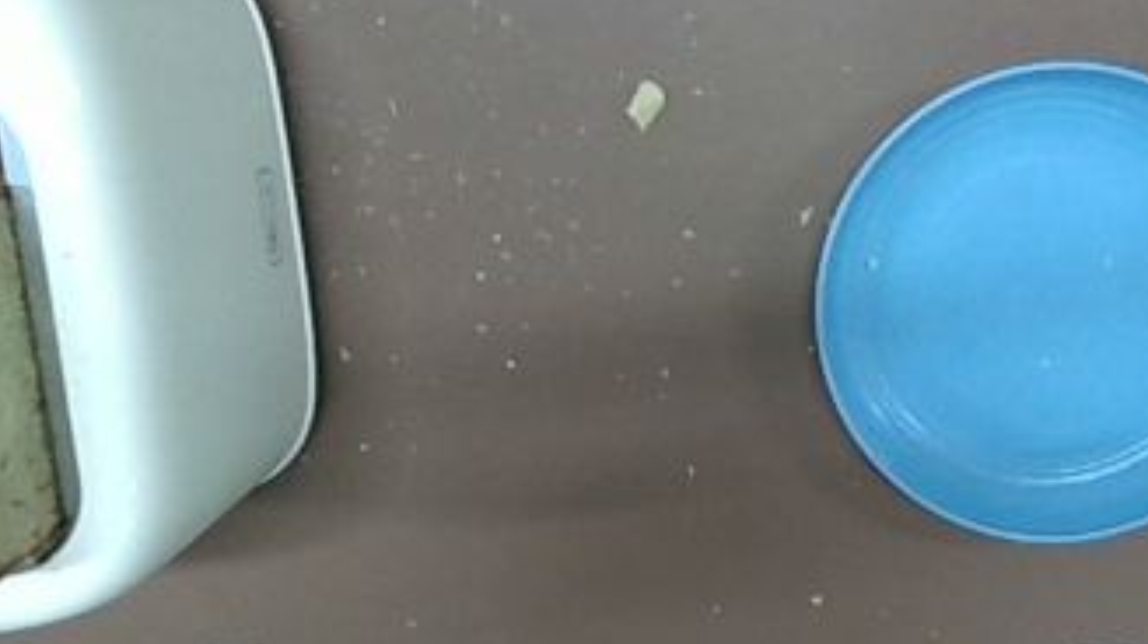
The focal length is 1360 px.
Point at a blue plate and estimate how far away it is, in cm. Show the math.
Position in the image: (1058, 288)
Edges: (1058, 64), (1058, 540)
Apparent size = 540 − 64 = 476 px
True size ≈ 19.7 cm
Depth = focal length × true size ÷ apparent size = 1360 × 19.7 ÷ 476 = 56.3 cm
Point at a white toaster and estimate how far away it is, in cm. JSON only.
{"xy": [71, 54], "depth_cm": 40.4}
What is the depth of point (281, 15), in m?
0.556
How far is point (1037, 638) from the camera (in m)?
0.585
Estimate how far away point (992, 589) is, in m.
0.583
